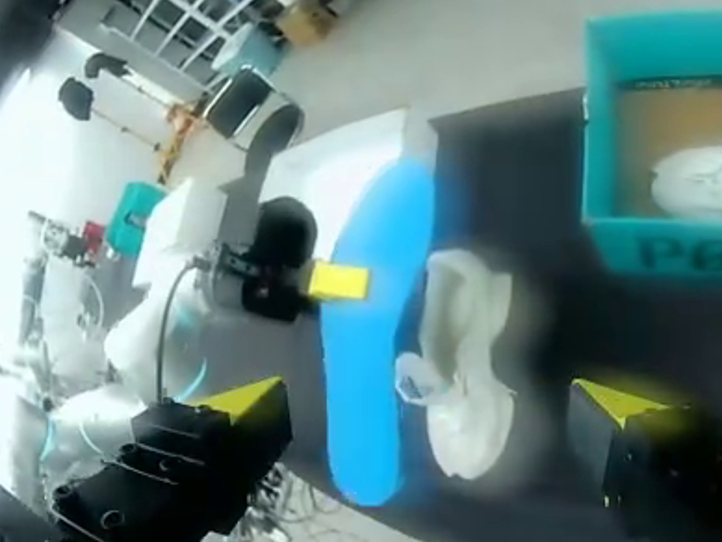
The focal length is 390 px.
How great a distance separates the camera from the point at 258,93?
1539 mm

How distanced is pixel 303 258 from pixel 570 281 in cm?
32.6

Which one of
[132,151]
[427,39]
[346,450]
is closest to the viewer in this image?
[346,450]

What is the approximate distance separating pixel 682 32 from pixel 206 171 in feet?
12.09

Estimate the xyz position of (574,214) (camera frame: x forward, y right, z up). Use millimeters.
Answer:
(461, 281, 73)

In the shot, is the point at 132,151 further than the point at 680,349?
Yes

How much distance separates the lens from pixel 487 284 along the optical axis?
473 millimetres

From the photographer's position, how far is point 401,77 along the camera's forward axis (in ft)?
6.62

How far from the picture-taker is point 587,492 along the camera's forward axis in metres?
0.35

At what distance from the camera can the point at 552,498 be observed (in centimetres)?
37.8

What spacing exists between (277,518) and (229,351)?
4.435 feet

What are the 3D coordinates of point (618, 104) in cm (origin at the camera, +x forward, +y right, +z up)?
(43.4, 36.1, 23.7)

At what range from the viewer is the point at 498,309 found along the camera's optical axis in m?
0.48

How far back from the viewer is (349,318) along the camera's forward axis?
27.2cm

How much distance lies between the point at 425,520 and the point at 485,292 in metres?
0.34

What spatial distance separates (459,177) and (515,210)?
123mm

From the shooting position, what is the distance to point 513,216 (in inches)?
20.67

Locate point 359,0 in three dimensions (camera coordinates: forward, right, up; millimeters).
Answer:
(2771, -116, 2270)

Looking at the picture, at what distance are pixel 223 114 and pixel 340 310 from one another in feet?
5.25

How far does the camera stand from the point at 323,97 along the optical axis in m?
2.50

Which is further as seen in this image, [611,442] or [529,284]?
[529,284]

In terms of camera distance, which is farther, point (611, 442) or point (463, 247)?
point (463, 247)

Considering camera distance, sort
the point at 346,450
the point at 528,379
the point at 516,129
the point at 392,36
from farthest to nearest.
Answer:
the point at 392,36
the point at 516,129
the point at 528,379
the point at 346,450
